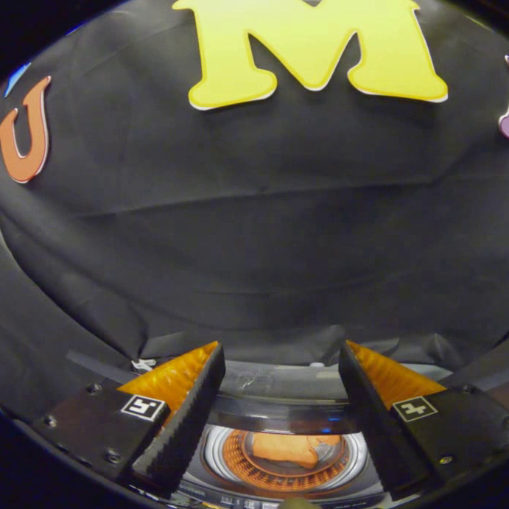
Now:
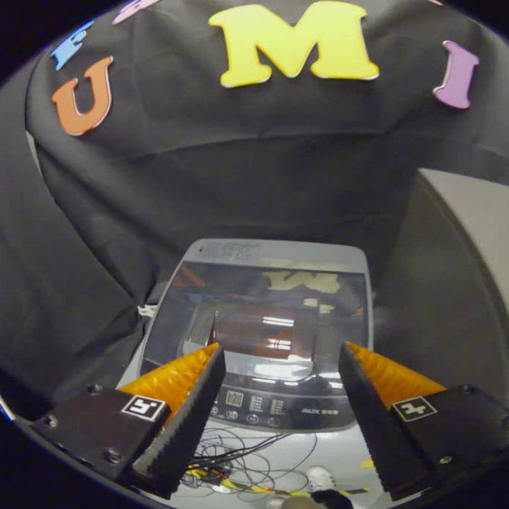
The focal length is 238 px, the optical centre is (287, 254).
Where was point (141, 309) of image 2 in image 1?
[135, 363]
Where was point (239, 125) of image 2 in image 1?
[227, 173]
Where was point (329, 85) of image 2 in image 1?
[373, 108]
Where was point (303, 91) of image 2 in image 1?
[331, 117]
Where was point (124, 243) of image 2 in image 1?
[104, 304]
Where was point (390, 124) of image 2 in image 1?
[442, 168]
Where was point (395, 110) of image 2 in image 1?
[451, 147]
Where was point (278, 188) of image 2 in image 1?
[286, 256]
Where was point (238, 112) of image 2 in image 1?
[222, 153]
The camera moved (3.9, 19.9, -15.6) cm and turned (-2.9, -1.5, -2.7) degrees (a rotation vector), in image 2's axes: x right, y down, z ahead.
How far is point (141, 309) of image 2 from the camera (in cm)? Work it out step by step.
Match in image 1: (135, 363)
Lens distortion: too large to triangulate
Depth ≈ 107.6 cm
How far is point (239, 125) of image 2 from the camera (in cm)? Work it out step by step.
Match in image 1: (227, 173)
Lens distortion: too large to triangulate
Depth ≈ 49.9 cm
